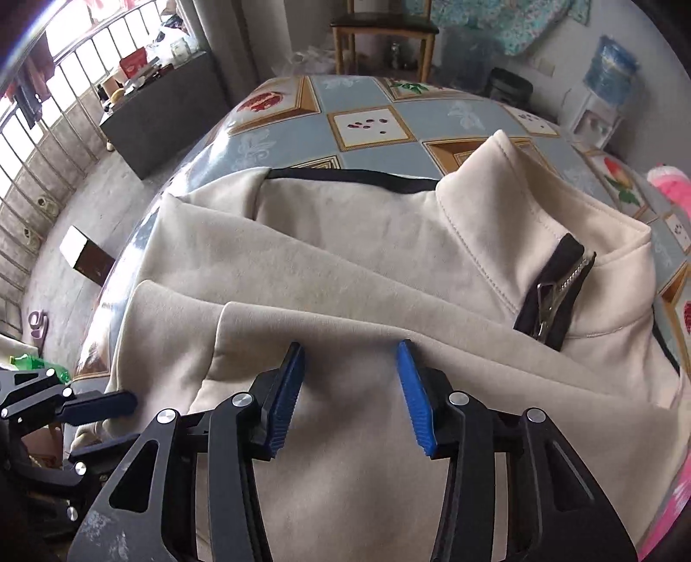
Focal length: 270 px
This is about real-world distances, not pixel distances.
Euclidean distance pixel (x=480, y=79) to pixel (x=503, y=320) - 1524 millimeters
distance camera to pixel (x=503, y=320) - 125 millimeters
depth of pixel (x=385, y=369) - 112 millimeters
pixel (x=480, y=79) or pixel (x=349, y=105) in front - pixel (x=349, y=105)
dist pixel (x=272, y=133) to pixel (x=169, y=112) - 1167 millimeters
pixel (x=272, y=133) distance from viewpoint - 207 millimeters
